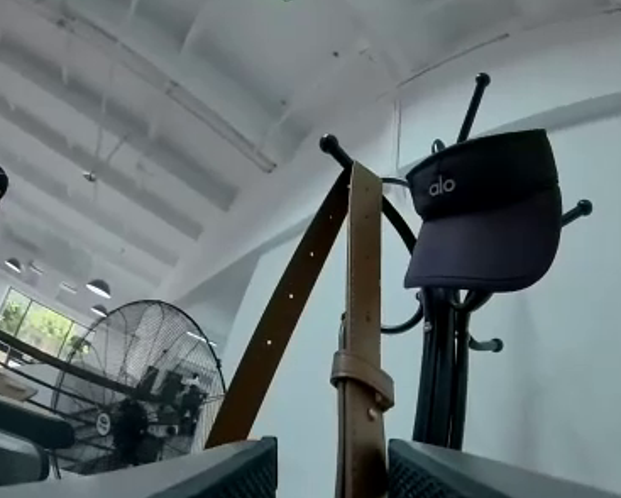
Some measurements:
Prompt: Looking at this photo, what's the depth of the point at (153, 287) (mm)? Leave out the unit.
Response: 4555

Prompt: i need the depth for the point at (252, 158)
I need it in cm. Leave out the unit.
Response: 266.2

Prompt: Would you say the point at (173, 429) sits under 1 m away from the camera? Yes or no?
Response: Yes

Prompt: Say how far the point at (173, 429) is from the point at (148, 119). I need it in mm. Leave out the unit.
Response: 3279

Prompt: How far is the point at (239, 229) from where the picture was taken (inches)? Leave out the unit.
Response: 93.8

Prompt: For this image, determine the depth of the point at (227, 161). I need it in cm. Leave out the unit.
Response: 301.4

